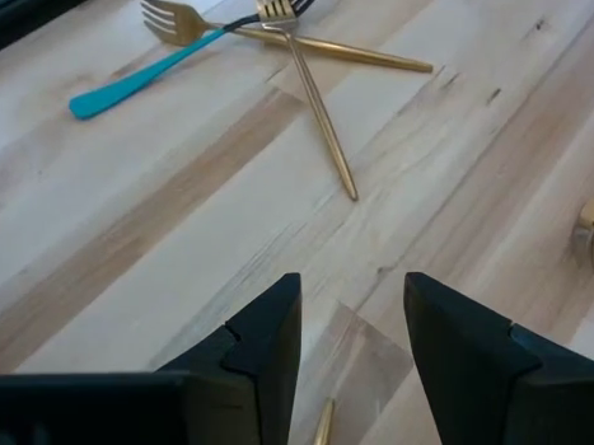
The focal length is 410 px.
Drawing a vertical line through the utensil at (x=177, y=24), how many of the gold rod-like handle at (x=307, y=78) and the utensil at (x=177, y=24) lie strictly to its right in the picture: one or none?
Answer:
One
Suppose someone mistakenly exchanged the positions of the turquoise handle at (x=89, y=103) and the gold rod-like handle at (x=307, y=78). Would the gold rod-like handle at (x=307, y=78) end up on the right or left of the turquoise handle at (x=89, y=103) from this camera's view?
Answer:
Left
